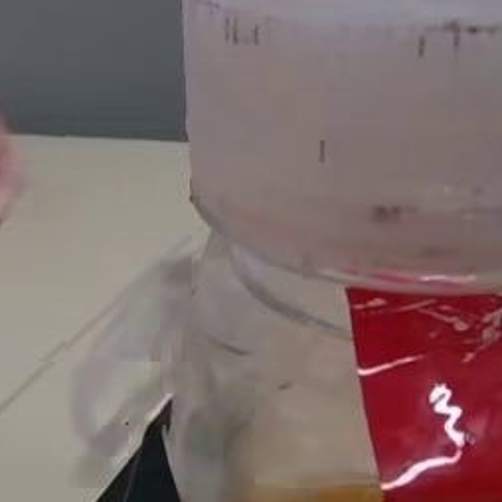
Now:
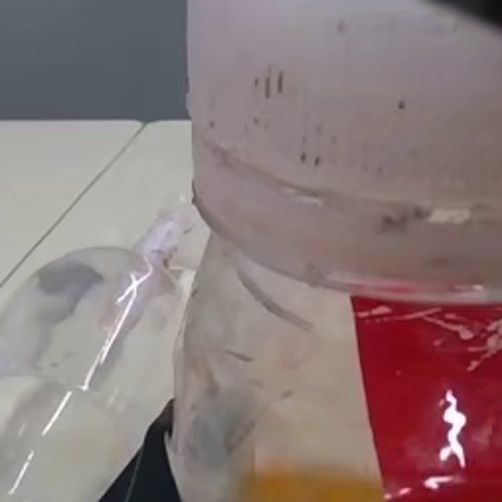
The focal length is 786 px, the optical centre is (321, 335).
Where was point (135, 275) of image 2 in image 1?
hidden
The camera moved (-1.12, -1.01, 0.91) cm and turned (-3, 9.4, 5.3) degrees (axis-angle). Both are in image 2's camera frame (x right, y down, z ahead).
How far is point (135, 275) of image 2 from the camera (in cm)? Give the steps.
Same point in image 1: hidden, so can't triangulate
Estimated depth ~ 27.9 cm
